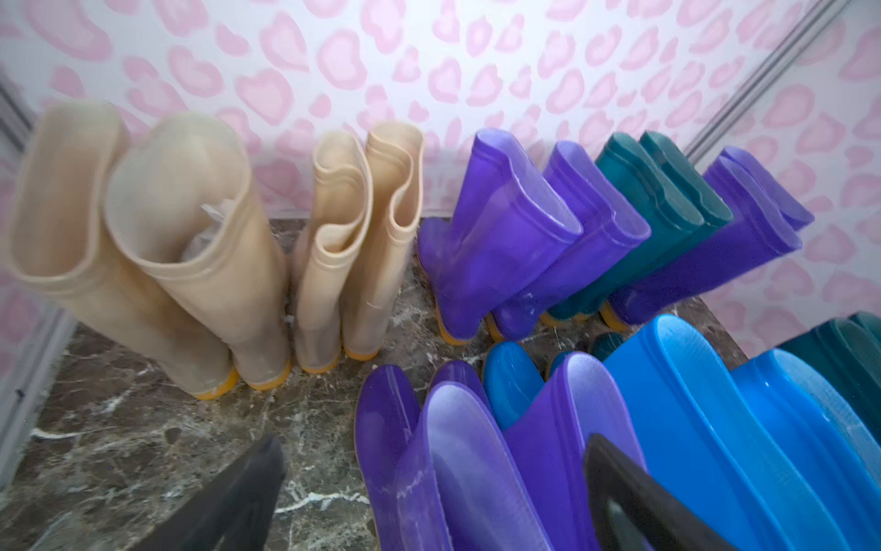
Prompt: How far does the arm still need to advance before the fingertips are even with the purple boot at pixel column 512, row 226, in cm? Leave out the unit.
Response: 23.4

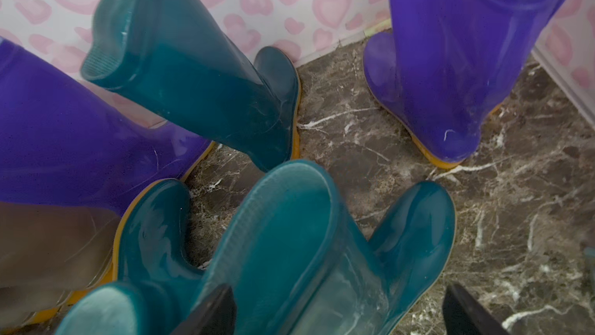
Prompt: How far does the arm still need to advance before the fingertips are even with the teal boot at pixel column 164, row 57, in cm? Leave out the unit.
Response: 15.6

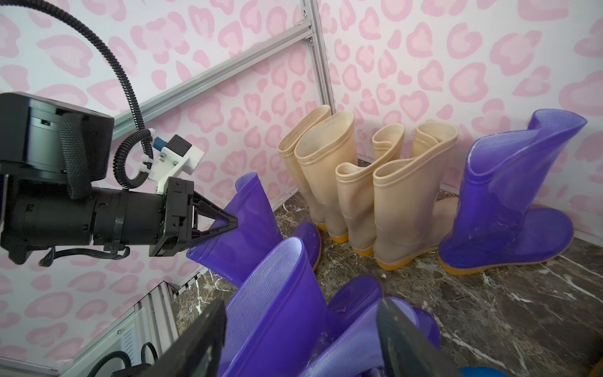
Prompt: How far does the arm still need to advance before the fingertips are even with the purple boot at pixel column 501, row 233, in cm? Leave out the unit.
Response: 21.4

